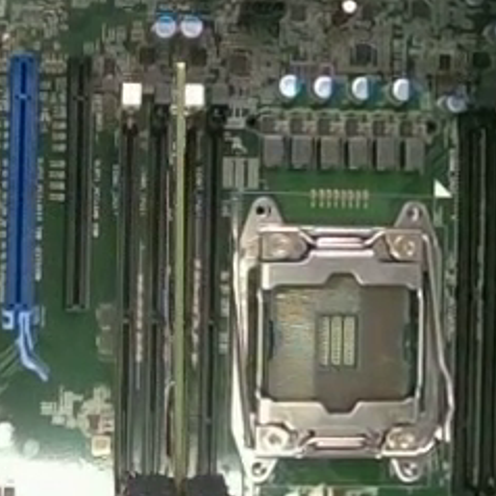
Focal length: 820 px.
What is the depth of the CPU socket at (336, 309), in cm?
29.7
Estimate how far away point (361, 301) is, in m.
0.298
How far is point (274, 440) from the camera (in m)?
0.296
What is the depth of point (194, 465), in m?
0.298
